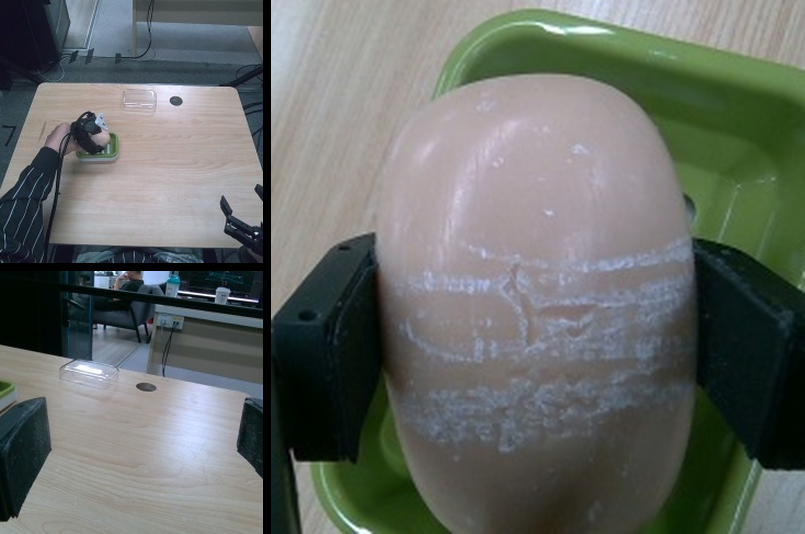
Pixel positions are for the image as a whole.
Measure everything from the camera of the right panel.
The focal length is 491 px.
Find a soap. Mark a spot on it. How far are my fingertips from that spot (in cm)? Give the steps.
Where the fingertips would meet: at (524, 296), depth ≈ 11.4 cm
Soap: at (535, 298), depth ≈ 6.7 cm
Ahead = object depth - fingertip depth = 6.7 - 11.4 = -4.7 cm
Right of the fingertips ≈ -0.2 cm
Down from the fingertips ≈ -0.3 cm
Straight-line distance = √(ahead² + right² + down²) = √((-4.7)² + (-0.2)² + (-0.3)²) = 4.7 cm
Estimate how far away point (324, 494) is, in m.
0.11
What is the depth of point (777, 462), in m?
0.07
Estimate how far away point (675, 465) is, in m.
0.08
